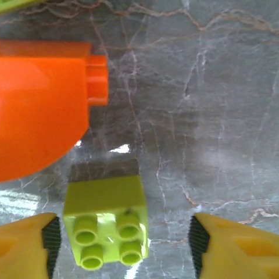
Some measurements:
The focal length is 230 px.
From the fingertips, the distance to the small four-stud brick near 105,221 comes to 1.2 cm.
